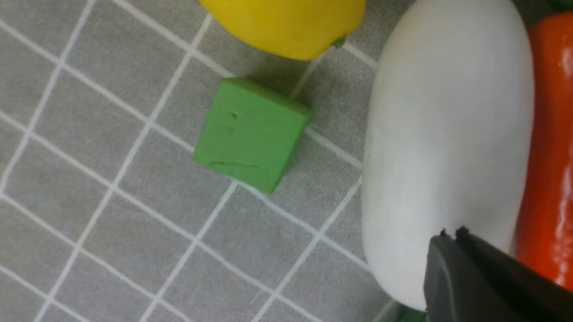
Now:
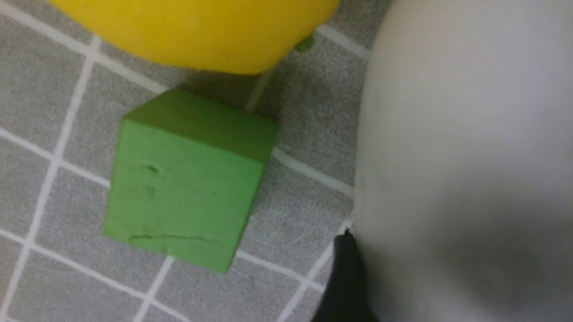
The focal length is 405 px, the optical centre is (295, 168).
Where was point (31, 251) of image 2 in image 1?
[113, 194]
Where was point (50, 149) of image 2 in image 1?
[147, 114]
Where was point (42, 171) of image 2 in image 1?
[138, 130]
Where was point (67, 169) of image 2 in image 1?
[156, 130]
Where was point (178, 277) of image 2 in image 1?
[221, 223]
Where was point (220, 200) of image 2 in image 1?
[274, 140]
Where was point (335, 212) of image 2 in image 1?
[345, 179]
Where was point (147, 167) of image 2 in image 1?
[231, 113]
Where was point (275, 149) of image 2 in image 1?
[307, 127]
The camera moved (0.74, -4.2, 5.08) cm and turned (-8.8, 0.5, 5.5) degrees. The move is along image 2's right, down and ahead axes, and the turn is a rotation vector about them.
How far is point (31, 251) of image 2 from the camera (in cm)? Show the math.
Match in image 1: (113, 194)
Lens distortion: small
Without the rotation = (113, 194) rotated by (8.8, -0.5, -5.5) degrees = (109, 149)
Shift in y = 149 - 251 = -102 px
Pixels from centre = 149 - 168 = -19 px
Depth = (focal length · move down - pixels from centre · move ahead) / shift = (405 · (-4.2) - (-19) · 5.08) / (-102) = (-1701 - (-96.52)) / (-102) = -1604.48 / (-102) = 15.7 cm
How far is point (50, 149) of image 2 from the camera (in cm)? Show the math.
Match in image 1: (147, 114)
Lens distortion: small
Without the rotation = (147, 114) rotated by (8.8, -0.5, -5.5) degrees = (131, 64)
Shift in y = 64 - 149 = -85 px
Pixels from centre = 64 - 168 = -104 px
Depth = (focal length · move down - pixels from centre · move ahead) / shift = (405 · (-4.2) - (-104) · 5.08) / (-85) = (-1701 - (-528.32)) / (-85) = -1172.68 / (-85) = 13.8 cm
